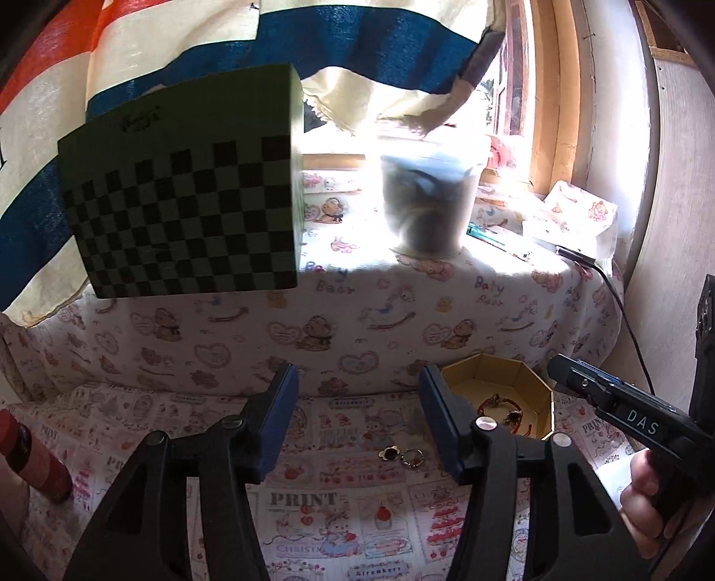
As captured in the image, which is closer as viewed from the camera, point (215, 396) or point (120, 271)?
point (120, 271)

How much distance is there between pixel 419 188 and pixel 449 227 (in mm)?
41

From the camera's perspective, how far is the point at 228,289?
0.162m

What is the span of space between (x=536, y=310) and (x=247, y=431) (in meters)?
0.262

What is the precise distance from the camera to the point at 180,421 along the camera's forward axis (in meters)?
0.211

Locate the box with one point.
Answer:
(547, 405)

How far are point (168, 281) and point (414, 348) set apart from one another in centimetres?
20.7

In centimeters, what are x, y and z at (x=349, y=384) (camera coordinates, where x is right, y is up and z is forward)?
(-0.6, -8.4, 25.8)

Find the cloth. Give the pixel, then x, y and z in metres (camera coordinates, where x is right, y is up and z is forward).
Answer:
[313, 500], at (-0.033, -0.160, 0.172)

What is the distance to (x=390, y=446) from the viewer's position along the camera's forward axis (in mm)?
219

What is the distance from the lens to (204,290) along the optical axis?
0.524 feet

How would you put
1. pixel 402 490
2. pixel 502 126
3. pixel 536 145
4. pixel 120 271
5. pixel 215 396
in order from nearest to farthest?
pixel 120 271 → pixel 402 490 → pixel 215 396 → pixel 536 145 → pixel 502 126

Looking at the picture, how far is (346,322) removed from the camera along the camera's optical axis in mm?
214

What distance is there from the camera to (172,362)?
217mm

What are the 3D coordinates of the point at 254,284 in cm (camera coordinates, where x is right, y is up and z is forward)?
(-6.3, 0.9, 16.3)

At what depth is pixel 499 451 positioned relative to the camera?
0.060m

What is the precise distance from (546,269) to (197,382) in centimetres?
36.1

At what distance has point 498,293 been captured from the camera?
21.0cm

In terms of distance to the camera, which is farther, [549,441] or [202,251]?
[202,251]
